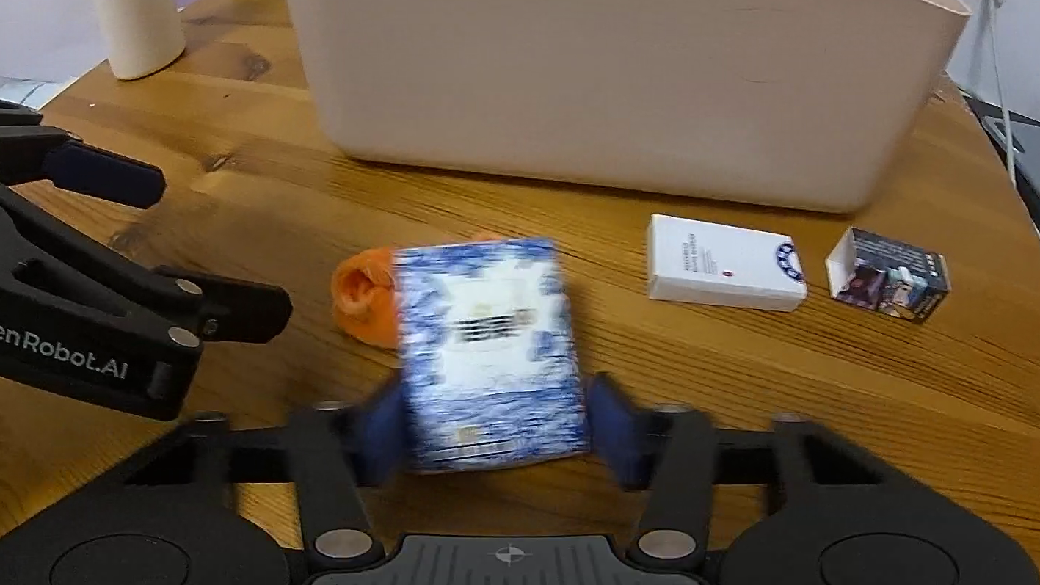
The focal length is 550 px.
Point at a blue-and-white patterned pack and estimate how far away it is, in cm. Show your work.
Pixel: (490, 351)
Endpoints: (473, 242), (503, 467)
Span in pixels = sqrt((503 - 473)**2 + (467 - 242)**2) = 227 px
Physical span ~ 5.6 cm
Distance from the camera = focal length * physical span / span in pixels = 550 * 5.6 / 227 = 13.6 cm
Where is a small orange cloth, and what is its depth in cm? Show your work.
Pixel: (365, 293)
Endpoints: (362, 251), (365, 343)
Span in pixels = sqrt((365 - 362)**2 + (343 - 251)**2) = 92 px
Physical span ~ 2.9 cm
Distance from the camera = focal length * physical span / span in pixels = 550 * 2.9 / 92 = 17.3 cm
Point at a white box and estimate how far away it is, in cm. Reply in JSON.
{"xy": [724, 271], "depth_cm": 17.9}
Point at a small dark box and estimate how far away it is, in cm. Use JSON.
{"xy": [889, 282], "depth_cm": 17.0}
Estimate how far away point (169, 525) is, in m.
0.053
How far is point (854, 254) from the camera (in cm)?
17.6
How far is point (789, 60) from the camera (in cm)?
15.9
